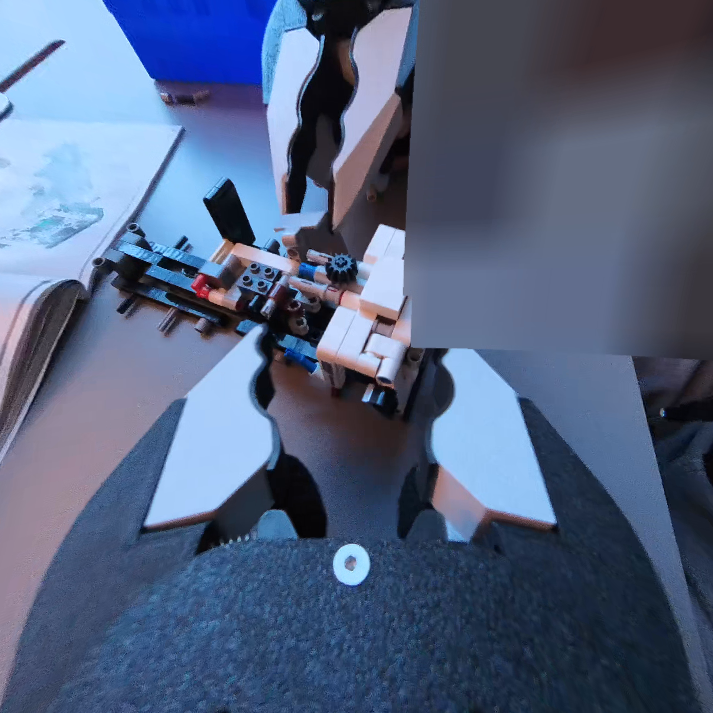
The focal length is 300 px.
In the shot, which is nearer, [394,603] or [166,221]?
[394,603]

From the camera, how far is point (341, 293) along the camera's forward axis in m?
0.130

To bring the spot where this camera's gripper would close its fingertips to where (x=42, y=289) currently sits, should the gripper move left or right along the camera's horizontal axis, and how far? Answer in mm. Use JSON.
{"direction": "left", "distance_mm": 183}

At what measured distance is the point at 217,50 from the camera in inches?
11.44

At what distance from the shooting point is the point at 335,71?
0.162 meters

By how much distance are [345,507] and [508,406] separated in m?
0.097

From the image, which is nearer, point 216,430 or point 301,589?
point 301,589

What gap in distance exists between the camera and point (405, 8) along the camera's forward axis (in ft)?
0.447

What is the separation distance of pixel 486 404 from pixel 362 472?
8.6 centimetres

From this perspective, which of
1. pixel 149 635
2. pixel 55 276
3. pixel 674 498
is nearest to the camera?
pixel 149 635

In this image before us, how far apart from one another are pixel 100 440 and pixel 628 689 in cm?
21.2

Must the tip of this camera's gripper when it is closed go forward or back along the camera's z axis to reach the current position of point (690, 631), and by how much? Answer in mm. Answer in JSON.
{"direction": "back", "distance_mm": 29}

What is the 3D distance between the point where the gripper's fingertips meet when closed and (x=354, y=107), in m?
0.102

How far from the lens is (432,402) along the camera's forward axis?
0.548ft

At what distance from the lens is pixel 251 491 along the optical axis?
66 mm

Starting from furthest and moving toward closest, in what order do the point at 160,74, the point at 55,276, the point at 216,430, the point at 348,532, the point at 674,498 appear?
the point at 160,74, the point at 674,498, the point at 55,276, the point at 348,532, the point at 216,430

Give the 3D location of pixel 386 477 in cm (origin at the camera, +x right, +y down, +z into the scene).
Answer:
(1.5, 6.1, 15.1)

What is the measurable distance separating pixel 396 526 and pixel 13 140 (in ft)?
1.499

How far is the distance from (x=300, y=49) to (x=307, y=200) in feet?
0.305

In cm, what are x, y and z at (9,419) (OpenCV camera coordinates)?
(-18.9, 3.4, 16.3)

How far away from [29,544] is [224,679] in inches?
6.99

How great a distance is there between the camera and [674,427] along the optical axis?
259 mm

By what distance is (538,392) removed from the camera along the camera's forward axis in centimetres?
16.8

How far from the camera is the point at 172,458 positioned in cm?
7.2

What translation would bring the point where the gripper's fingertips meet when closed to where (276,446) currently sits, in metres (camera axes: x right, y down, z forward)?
(-0.020, 0.037, -0.078)

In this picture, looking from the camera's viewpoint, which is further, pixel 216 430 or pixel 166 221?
pixel 166 221

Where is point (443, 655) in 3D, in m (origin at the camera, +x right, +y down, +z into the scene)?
(0.012, 0.041, 0.041)
